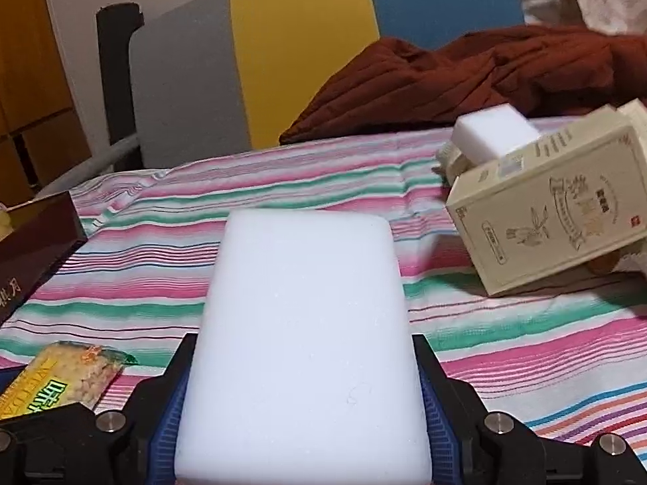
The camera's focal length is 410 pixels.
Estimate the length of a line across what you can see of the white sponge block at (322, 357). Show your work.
Actual size ~ 5.5 cm
Opposite edges: (195, 353), (415, 360)
Size in pixels = sqrt((415 - 195)**2 + (360 - 353)**2) = 220 px
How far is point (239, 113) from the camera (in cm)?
103.3
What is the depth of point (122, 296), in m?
0.256
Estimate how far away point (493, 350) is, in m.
0.152
